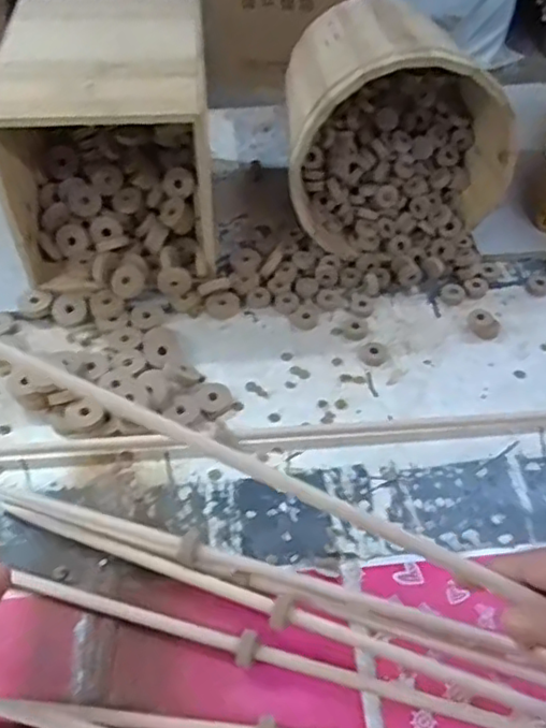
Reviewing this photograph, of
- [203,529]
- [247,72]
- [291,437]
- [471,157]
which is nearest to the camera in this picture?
[203,529]

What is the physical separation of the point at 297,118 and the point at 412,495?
411 mm

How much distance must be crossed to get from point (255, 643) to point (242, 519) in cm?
11.4

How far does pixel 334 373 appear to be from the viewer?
65.8 cm

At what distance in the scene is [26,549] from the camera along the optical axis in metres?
0.542

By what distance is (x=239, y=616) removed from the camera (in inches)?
18.84

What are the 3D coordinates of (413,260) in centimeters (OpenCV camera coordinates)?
(15.6, -11.5, 74.2)

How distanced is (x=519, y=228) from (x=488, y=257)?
0.051 metres

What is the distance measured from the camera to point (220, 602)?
0.488 metres

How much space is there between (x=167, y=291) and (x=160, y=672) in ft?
1.270

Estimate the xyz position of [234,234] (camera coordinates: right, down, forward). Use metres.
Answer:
(-0.045, -0.154, 0.801)

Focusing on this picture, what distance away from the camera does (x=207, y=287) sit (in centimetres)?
72.2

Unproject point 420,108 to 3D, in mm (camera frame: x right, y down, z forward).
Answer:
(167, -288, 762)

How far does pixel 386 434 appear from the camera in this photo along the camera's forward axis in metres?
0.605

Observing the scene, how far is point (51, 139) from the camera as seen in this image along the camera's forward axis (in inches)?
28.64

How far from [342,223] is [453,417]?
0.268 metres

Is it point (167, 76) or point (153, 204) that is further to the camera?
point (153, 204)

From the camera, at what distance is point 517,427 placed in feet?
1.991

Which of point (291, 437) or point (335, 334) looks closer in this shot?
point (291, 437)

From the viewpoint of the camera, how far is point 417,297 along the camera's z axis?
28.65 inches

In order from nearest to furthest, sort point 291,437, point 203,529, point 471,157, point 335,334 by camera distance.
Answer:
point 203,529, point 291,437, point 335,334, point 471,157

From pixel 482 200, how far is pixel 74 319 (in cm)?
45.2

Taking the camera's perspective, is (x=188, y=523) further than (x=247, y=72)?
No
